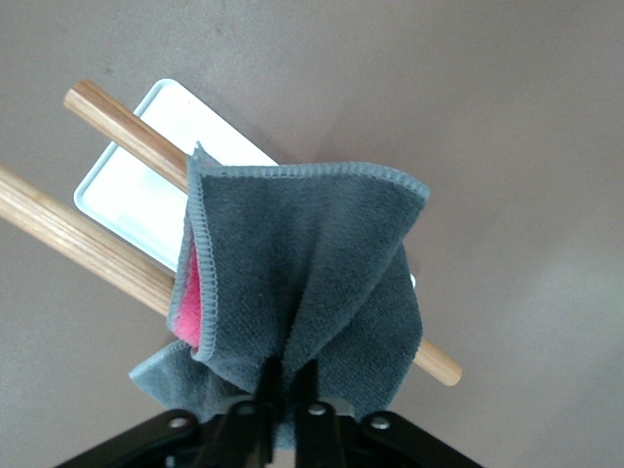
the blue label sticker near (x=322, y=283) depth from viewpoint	can't see any blue label sticker
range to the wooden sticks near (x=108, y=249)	143 mm
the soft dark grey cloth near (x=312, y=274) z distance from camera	153 mm
